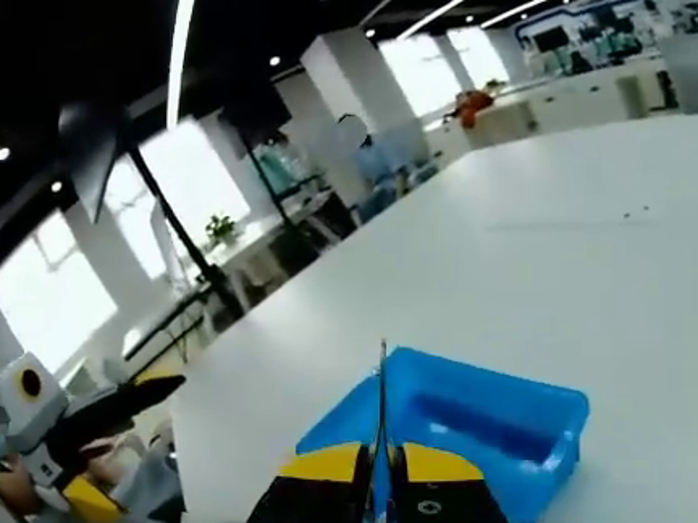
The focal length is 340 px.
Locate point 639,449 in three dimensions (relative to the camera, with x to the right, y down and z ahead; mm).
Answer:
(173, 113, 126)

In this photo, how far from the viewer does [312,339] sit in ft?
1.617

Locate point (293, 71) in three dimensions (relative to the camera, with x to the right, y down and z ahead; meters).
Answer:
(-0.835, -2.698, 4.294)

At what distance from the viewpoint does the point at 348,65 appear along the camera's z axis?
3.445m

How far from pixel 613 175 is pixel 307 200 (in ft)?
6.561

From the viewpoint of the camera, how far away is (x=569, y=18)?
338.2cm

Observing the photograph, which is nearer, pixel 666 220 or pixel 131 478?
pixel 666 220

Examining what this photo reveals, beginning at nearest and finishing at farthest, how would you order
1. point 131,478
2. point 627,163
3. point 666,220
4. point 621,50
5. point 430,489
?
point 430,489, point 666,220, point 627,163, point 131,478, point 621,50

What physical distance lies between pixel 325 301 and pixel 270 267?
8.175 ft

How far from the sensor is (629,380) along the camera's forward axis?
0.561ft

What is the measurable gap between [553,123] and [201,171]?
12.794 ft

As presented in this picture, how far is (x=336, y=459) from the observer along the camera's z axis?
0.288ft

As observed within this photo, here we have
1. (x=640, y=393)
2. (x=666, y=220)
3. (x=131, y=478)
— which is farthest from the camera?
(x=131, y=478)

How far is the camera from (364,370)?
1.190 feet

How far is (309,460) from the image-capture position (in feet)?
0.282

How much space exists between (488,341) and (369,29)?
16.045 ft

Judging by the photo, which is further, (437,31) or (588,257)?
(437,31)

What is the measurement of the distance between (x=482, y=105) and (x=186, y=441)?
3185 millimetres

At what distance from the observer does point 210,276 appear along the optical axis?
3.036 ft

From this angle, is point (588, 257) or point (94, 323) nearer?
point (588, 257)

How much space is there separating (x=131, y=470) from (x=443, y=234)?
3.250ft

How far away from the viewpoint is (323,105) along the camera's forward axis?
4455 millimetres

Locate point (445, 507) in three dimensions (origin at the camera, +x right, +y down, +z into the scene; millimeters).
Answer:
(21, 55, 60)
